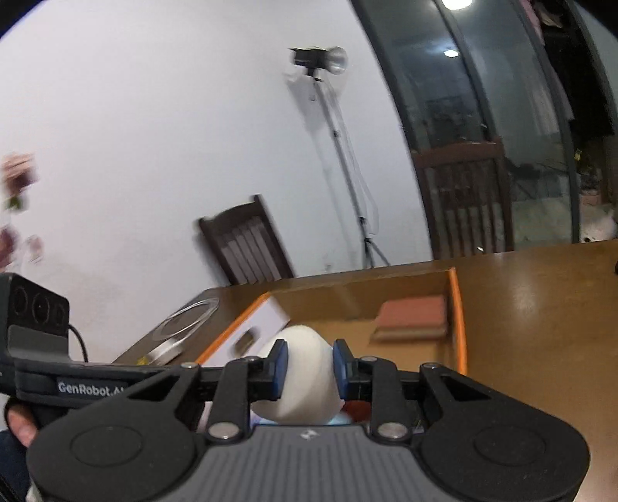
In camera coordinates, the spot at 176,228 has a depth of 88 centimetres.
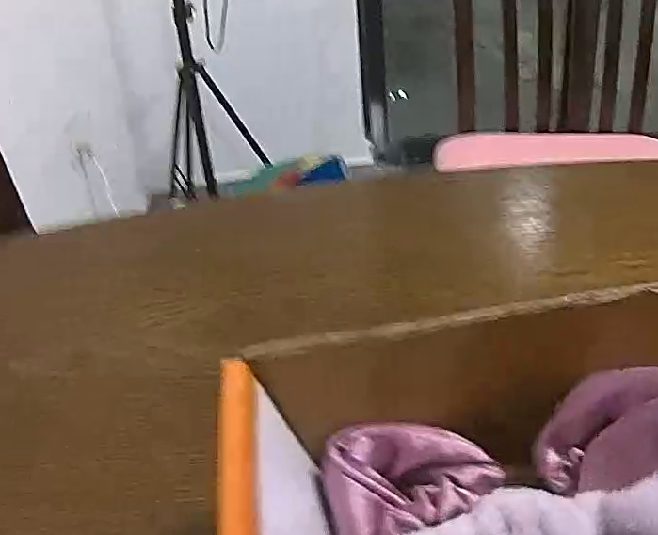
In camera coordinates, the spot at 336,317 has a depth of 31 centimetres.
